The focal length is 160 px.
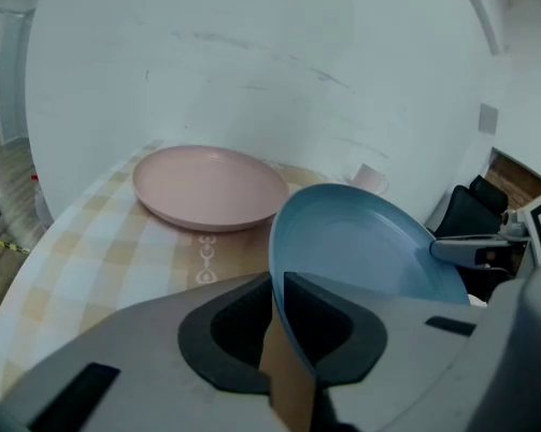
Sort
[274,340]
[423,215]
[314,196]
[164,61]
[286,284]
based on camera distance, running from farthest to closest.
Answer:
[423,215]
[164,61]
[314,196]
[274,340]
[286,284]

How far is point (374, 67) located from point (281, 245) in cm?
60.3

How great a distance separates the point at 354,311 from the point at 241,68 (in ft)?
1.552

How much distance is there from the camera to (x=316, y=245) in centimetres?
15.9

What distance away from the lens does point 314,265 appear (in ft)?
0.485

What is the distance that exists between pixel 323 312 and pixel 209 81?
46.9 cm

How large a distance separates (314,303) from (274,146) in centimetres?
44.3

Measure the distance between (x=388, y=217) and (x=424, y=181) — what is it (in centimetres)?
92.8

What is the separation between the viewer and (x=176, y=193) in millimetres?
222

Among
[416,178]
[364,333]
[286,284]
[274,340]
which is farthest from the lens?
[416,178]

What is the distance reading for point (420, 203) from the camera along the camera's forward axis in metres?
0.857

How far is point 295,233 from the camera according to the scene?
15.7cm

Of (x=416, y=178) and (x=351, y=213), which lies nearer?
(x=351, y=213)

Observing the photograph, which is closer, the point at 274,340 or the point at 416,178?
the point at 274,340

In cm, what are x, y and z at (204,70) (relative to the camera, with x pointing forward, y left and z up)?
(28.1, 16.1, 34.2)

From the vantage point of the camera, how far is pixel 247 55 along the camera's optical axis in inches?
10.90

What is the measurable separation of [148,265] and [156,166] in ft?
0.589

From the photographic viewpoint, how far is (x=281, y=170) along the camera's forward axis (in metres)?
0.428

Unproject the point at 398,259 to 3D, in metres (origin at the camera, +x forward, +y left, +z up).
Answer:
(0.174, -0.162, -0.060)

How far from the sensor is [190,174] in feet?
0.876

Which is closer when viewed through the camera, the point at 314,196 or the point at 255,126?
the point at 314,196

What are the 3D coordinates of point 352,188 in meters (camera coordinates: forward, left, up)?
(0.201, -0.110, 0.035)

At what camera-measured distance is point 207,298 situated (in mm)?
77
